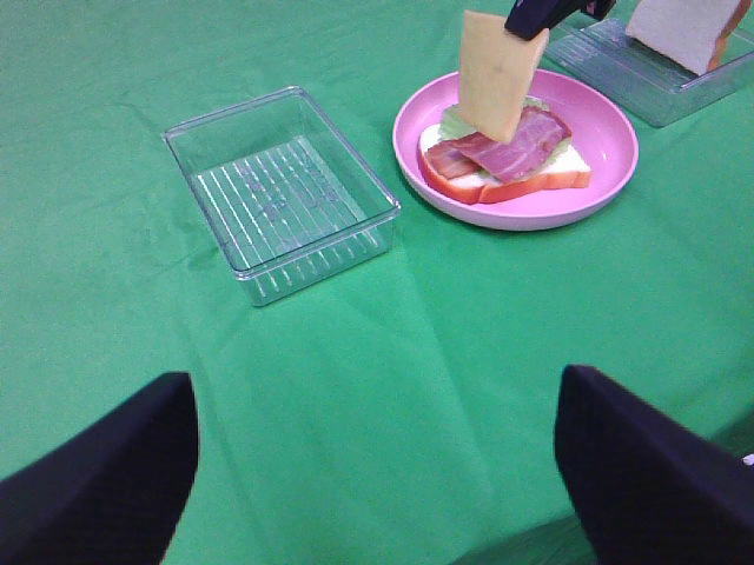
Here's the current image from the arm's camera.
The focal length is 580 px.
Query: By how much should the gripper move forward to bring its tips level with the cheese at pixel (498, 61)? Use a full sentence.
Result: Measured along the approach axis, the fingertips are short of the cheese at pixel (498, 61) by 33.5cm.
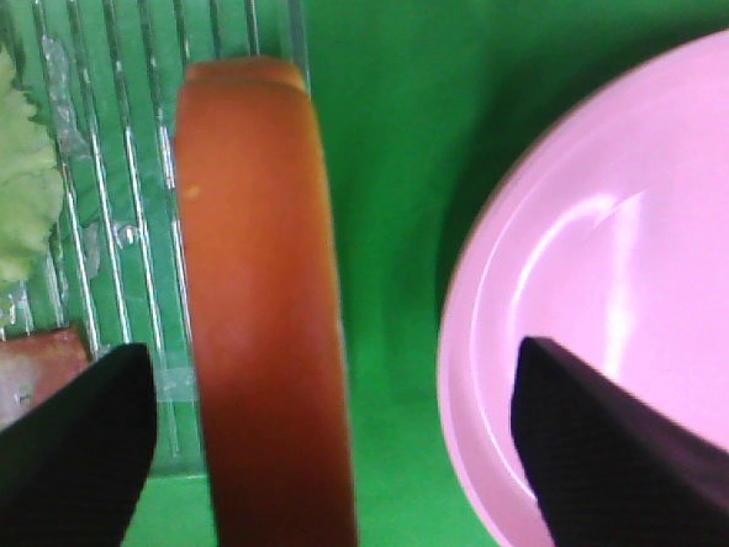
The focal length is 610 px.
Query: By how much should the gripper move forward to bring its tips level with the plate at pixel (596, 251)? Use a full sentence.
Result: Measured along the approach axis, the fingertips are short of the plate at pixel (596, 251) by 8.8cm.
